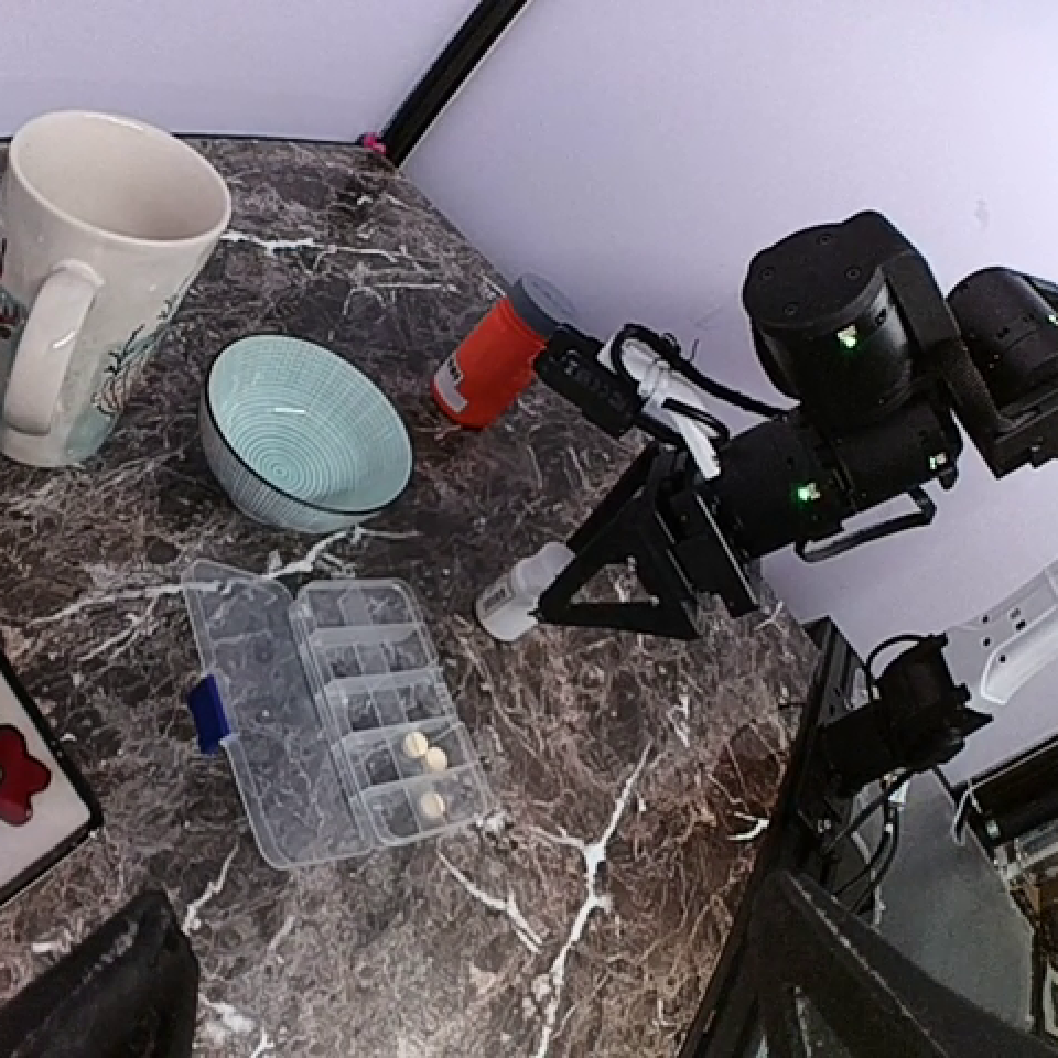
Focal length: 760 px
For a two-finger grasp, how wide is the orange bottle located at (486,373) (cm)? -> 5.2 centimetres
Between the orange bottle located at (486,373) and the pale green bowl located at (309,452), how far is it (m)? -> 0.156 metres
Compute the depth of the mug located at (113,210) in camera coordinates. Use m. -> 0.285 metres
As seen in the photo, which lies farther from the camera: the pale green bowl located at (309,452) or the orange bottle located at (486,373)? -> the orange bottle
